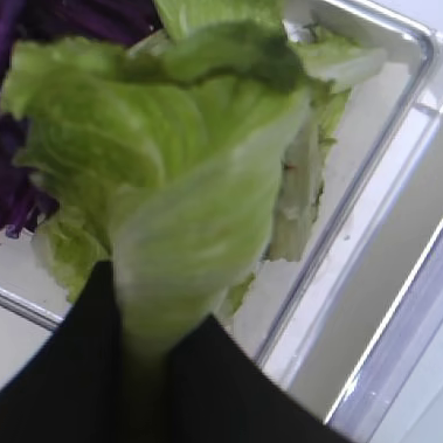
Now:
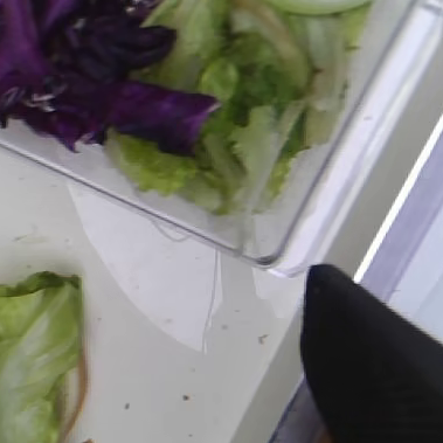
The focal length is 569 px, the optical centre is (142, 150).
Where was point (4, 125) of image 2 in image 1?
out of view
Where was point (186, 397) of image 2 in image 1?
out of view
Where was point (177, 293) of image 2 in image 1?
hidden
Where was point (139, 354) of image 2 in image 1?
out of view
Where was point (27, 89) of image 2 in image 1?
out of view
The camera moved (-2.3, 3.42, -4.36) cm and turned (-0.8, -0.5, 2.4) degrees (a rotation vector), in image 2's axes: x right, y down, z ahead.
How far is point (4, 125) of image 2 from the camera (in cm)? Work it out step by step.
Match in image 1: out of view, so can't triangulate
Estimated depth: about 24.9 cm
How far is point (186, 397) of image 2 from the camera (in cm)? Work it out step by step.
Match in image 1: out of view, so can't triangulate
Estimated depth: about 29.5 cm
